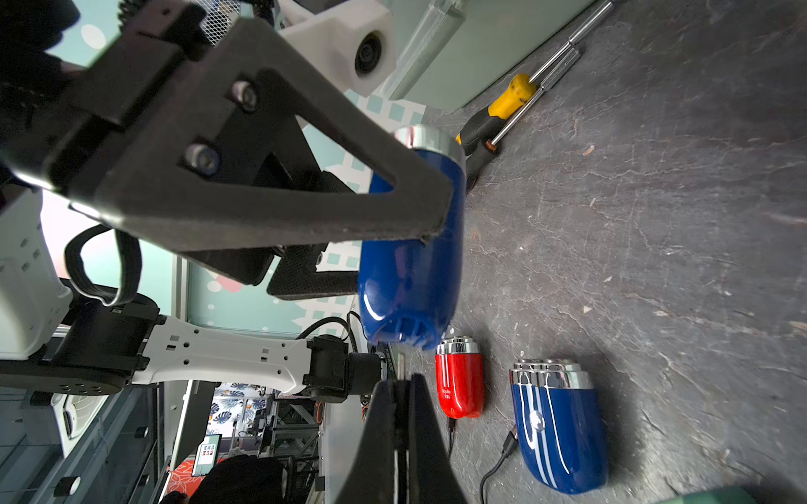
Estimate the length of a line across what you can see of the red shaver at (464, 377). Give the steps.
Real span ≈ 4.6 cm
Endpoints: (437, 379), (482, 376)
Apparent span = √((482 − 437)² + (379 − 376)²) = 45 px
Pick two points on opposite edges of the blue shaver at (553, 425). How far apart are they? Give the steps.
Real span ≈ 5.1 cm
Endpoints: (518, 431), (600, 419)
Apparent span = √((600 − 518)² + (431 − 419)²) = 83 px
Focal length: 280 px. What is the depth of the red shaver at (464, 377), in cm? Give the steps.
Distance from the camera = focal length × real span ÷ apparent span = 280 × 4.6 ÷ 45 = 28.6 cm
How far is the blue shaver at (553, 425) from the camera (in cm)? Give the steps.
Distance from the camera = focal length × real span ÷ apparent span = 280 × 5.1 ÷ 83 = 17.2 cm
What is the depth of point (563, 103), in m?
0.250
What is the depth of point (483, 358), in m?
0.287
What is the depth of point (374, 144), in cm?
8.4
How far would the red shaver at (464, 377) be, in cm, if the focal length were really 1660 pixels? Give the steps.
Distance from the camera = focal length × real span ÷ apparent span = 1660 × 4.6 ÷ 45 = 169.7 cm
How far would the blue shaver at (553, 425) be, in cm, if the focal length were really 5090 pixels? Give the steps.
Distance from the camera = focal length × real span ÷ apparent span = 5090 × 5.1 ÷ 83 = 312.8 cm
